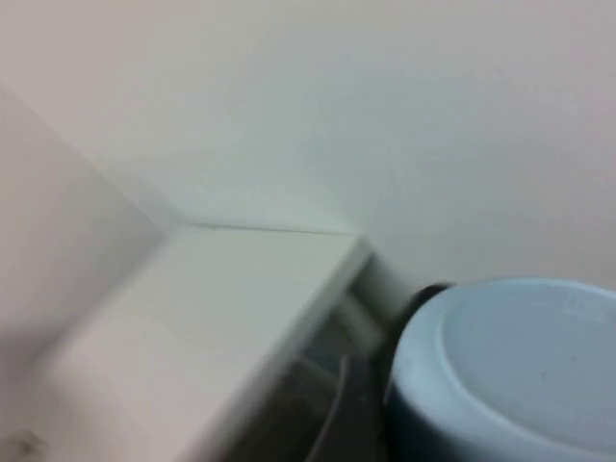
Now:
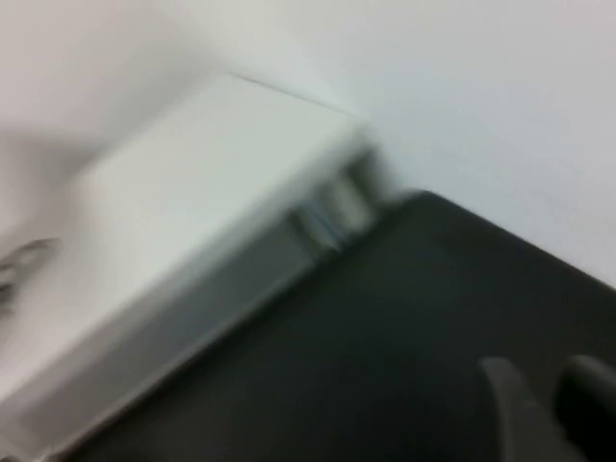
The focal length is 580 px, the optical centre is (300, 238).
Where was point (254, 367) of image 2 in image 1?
out of view
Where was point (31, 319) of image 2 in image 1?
out of view
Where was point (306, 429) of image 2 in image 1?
out of view
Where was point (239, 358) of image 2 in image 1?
out of view
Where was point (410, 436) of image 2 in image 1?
out of view
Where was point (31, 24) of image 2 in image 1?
out of view
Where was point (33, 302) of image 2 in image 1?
out of view
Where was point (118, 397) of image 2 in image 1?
out of view
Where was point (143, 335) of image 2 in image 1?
out of view
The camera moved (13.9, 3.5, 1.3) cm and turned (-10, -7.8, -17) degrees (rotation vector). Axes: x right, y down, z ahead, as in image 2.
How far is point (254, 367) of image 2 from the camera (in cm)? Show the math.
Match in image 1: out of view, so can't triangulate
Estimated depth ≈ 58.8 cm
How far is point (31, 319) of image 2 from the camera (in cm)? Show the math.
Match in image 1: out of view, so can't triangulate
Estimated depth ≈ 81.9 cm
